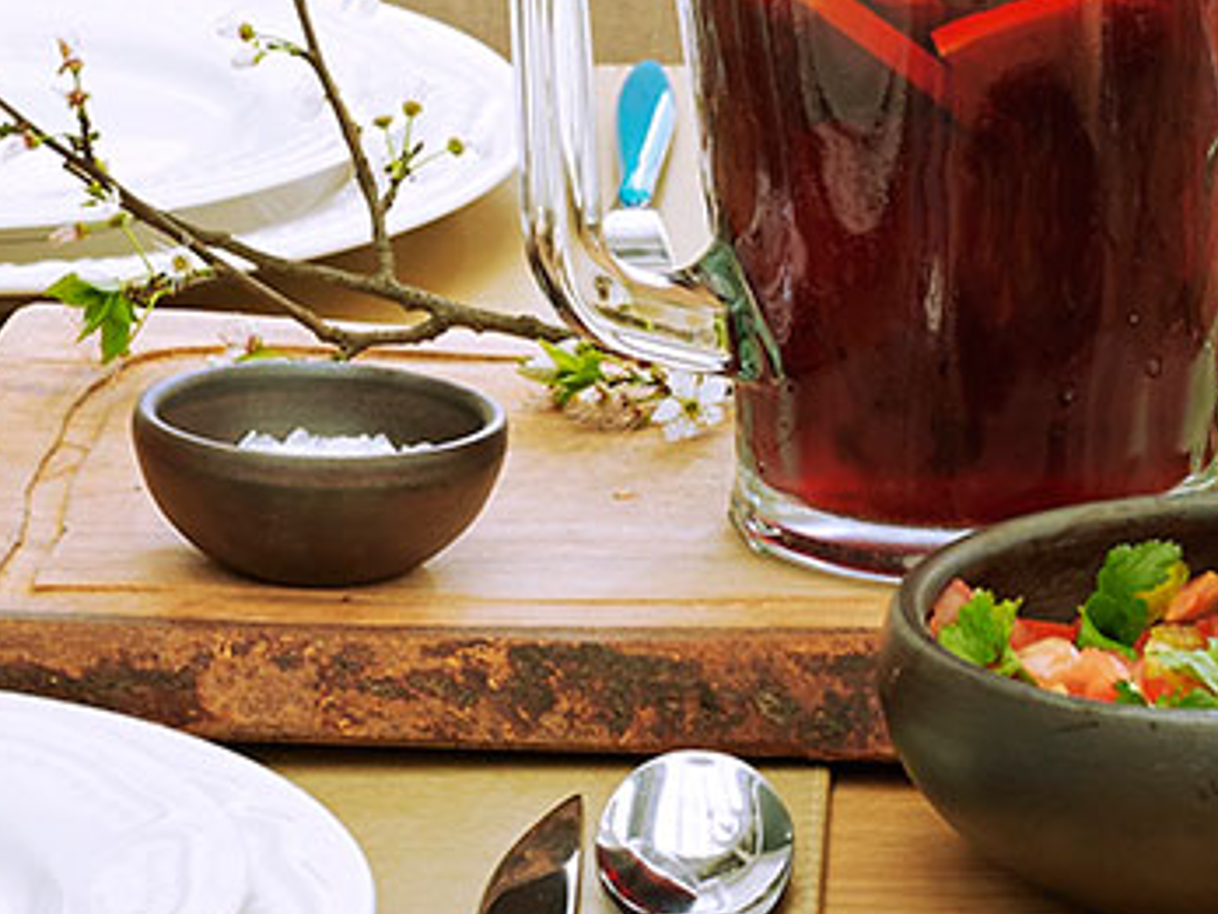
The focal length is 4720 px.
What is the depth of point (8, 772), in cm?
95.7
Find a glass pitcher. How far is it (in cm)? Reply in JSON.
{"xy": [943, 15], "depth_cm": 105.2}
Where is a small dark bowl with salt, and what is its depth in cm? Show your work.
Location: (316, 467)
Edges: (141, 460), (495, 471)
Apparent size = sqrt((495 - 141)^2 + (471 - 460)^2) = 354 px
Real size ≈ 8.0 cm
Distance = focal length * real size / apparent size = 4720 * 8.0 / 354 = 106.7 cm
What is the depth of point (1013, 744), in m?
0.92
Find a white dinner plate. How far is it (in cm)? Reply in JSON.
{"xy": [302, 232], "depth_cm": 131.3}
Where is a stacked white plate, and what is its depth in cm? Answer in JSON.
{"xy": [134, 113], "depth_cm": 148.7}
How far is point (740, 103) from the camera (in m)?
1.09
